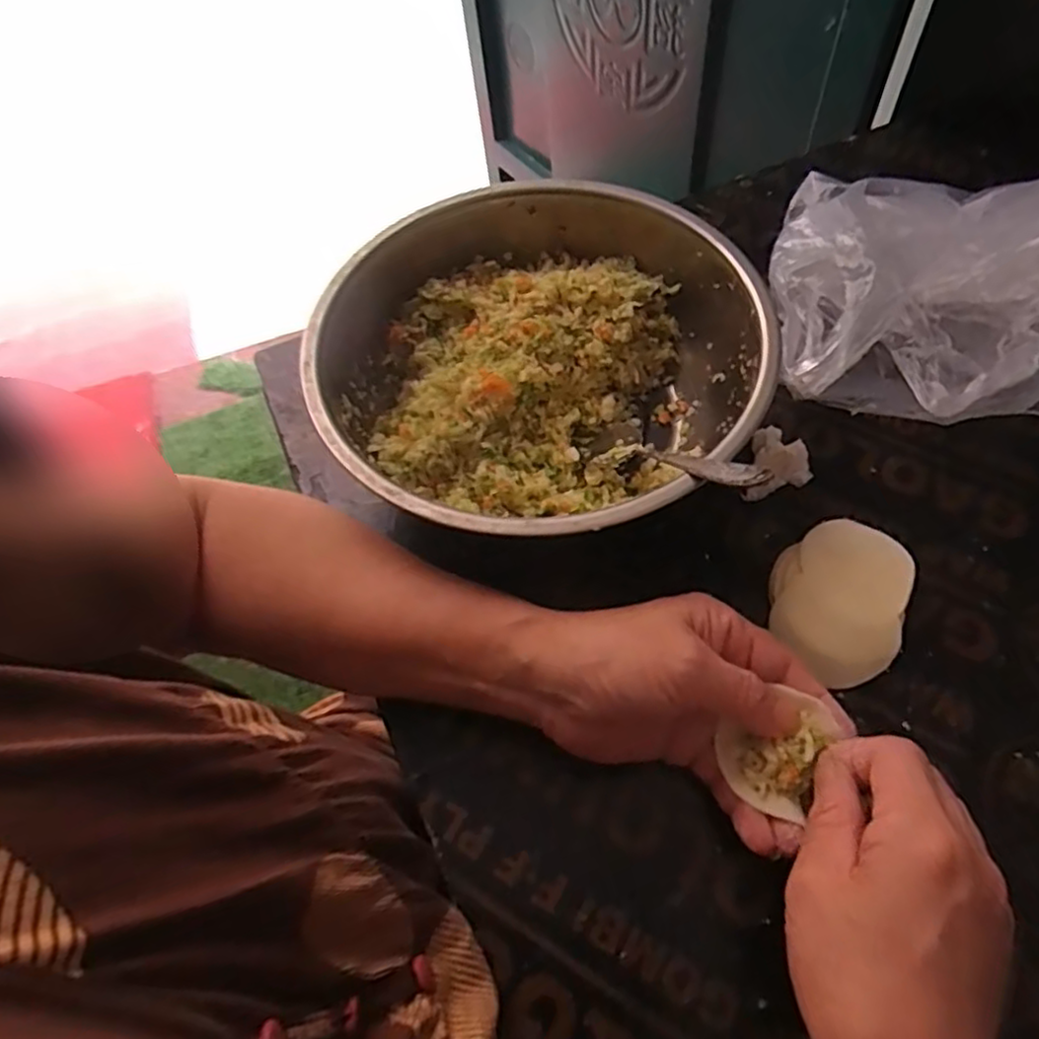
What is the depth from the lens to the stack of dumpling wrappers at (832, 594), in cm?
36.4
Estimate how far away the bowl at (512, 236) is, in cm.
40.9
